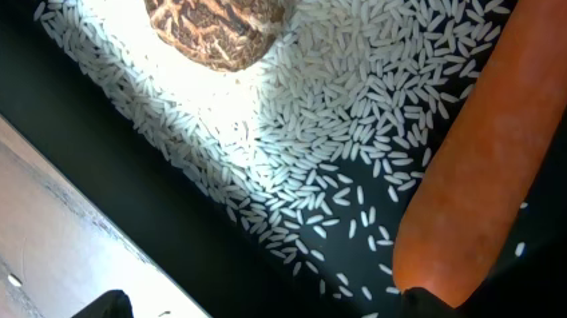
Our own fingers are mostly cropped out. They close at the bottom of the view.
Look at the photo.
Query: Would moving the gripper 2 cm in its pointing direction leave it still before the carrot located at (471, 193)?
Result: yes
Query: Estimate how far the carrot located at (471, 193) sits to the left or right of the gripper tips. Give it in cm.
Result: For the carrot located at (471, 193): 6.2 cm right.
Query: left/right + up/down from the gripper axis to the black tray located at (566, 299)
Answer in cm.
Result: The gripper should go 9.9 cm right and 3.1 cm down.
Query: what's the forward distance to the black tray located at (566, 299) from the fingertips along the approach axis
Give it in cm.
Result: About 3.5 cm.
